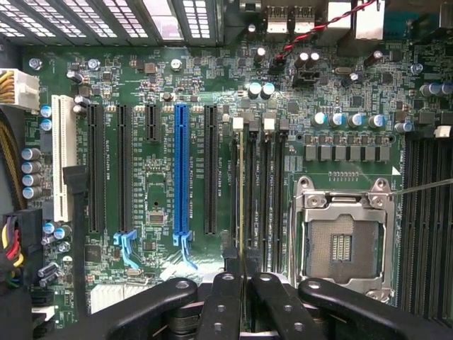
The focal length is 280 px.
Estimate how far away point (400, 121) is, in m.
0.199
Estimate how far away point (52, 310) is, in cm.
20.7
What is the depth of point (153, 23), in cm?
16.5
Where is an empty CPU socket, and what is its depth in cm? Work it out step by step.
Position in the image: (341, 244)
Opposite edges: (301, 237), (393, 240)
Size in the image = sqrt((393 - 301)^2 + (240 - 237)^2) = 92 px
Real size: about 6.8 cm
Distance = focal length * real size / size in the image = 280 * 6.8 / 92 = 20.7 cm
